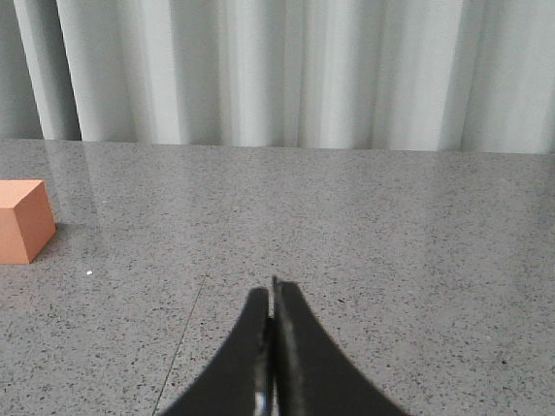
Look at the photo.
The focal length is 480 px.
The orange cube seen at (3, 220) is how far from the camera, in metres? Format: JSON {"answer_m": 0.432}
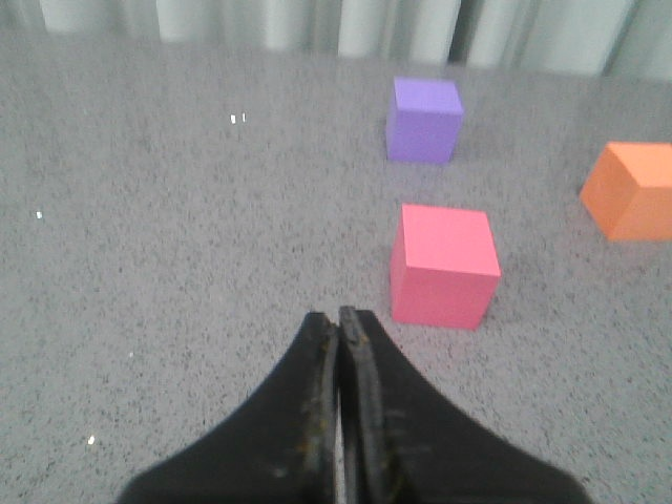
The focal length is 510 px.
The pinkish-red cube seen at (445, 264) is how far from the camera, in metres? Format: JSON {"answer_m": 0.324}
